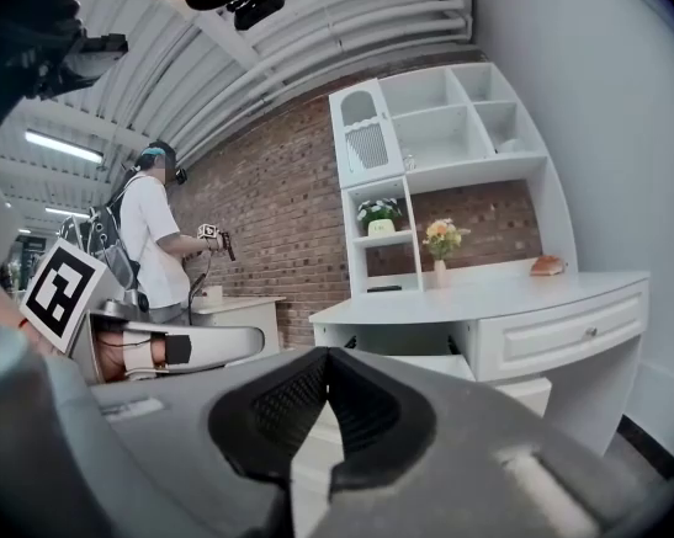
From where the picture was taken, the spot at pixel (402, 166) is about 70.3 cm away.
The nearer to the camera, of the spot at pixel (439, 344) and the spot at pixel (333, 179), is the spot at pixel (439, 344).
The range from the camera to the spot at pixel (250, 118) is 148.5 cm.
